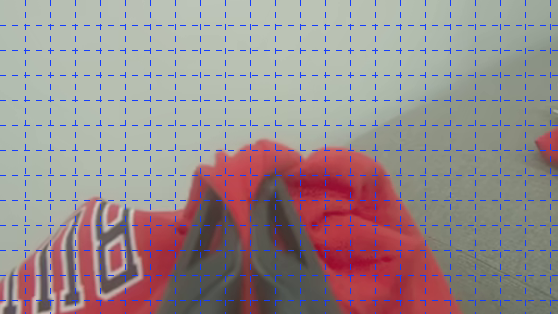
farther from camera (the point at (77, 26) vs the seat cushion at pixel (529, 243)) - The point at (77, 26).
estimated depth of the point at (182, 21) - 61.4 centimetres.
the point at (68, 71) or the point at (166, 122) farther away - The point at (166, 122).
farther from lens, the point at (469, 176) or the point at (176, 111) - The point at (176, 111).
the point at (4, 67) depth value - 51.0 centimetres.
